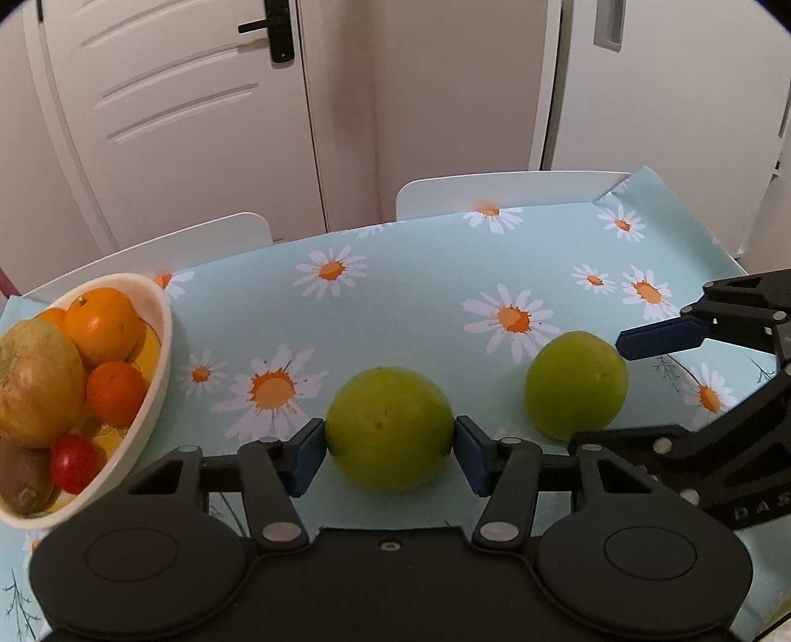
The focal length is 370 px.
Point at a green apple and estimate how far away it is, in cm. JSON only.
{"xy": [388, 420], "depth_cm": 12.6}
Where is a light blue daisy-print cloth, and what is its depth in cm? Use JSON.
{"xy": [457, 300], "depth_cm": 24.2}
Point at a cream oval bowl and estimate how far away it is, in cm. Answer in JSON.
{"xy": [144, 293], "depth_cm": 21.4}
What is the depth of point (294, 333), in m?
0.227
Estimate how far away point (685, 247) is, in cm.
26.5
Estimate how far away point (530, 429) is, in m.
0.179
